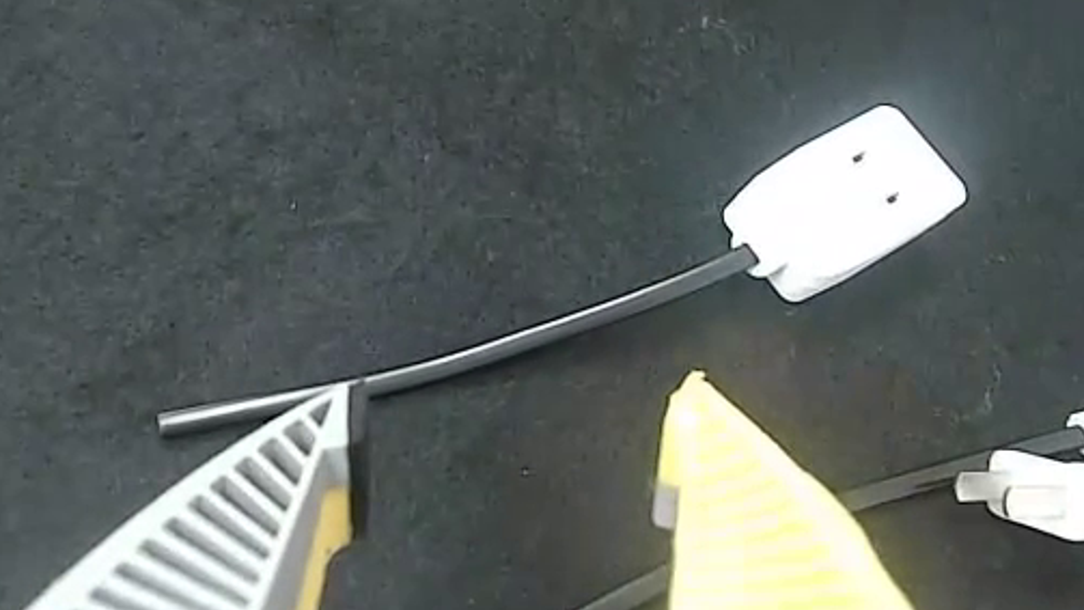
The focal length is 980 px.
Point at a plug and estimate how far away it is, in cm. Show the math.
Pixel: (867, 186)
Endpoints: (805, 145), (876, 259)
Size in pixels = √((876 - 805)² + (259 - 145)²) = 134 px
Physical size ≈ 2.9 cm
Depth = focal length × physical size / size in pixels = 980 × 2.9 / 134 = 21.2 cm
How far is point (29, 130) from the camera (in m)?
0.21
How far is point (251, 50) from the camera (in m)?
0.23
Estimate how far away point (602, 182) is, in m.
0.23
